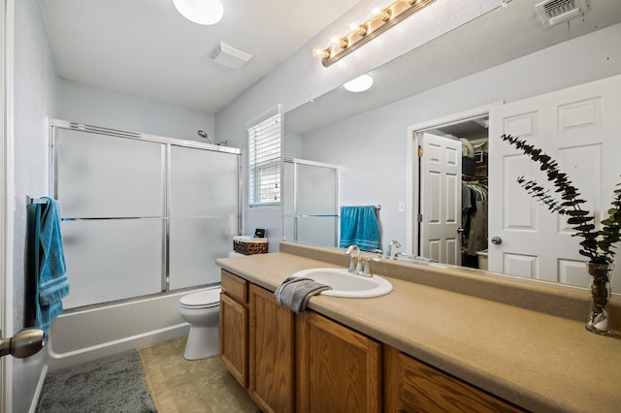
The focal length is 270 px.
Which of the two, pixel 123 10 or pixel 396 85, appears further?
pixel 123 10

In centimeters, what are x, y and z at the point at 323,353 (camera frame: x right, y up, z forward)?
(5, -54, 99)

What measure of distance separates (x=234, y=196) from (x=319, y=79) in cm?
154

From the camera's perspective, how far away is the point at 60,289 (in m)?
1.54

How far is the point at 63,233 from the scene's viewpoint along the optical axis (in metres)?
2.03

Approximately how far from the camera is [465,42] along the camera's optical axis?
1.17 meters

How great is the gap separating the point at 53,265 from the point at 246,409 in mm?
1364

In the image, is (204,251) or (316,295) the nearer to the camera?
(316,295)

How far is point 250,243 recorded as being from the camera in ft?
7.84

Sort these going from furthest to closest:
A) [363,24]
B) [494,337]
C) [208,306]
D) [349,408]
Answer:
[208,306], [363,24], [349,408], [494,337]

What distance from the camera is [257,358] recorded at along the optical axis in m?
1.39

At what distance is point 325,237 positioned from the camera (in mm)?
1818

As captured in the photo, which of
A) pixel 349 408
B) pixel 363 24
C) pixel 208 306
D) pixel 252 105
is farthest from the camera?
pixel 252 105

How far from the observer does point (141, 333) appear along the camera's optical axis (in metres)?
2.23

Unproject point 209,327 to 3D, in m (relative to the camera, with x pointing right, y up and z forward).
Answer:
(-0.78, -0.93, 2.09)

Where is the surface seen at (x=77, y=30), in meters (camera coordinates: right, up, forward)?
(-1.60, 1.21, 1.86)

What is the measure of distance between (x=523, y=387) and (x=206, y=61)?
2.65 m

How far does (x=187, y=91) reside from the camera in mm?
2805

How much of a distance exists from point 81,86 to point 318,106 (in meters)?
2.42

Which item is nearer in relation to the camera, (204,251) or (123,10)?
(123,10)

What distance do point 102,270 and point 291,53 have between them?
2289mm

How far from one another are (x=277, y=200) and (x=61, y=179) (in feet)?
5.29

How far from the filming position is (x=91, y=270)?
6.97 ft
